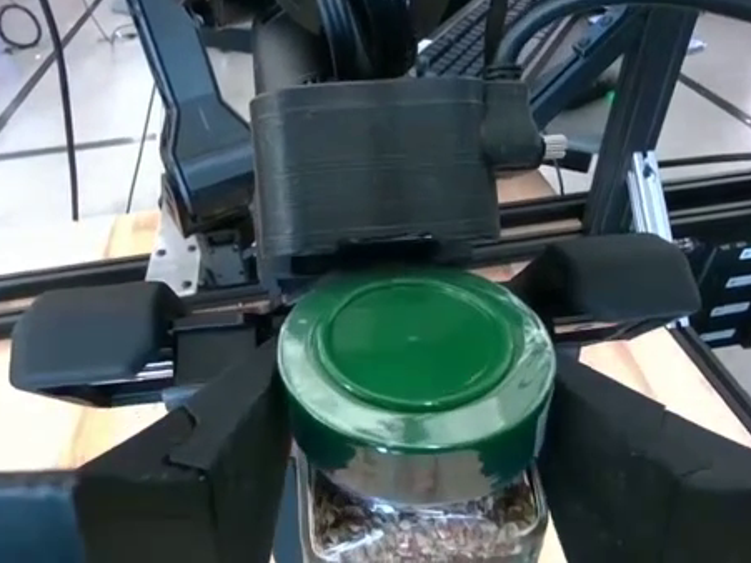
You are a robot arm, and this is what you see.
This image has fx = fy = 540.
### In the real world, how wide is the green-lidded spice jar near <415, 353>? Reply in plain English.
Roughly 4 centimetres.

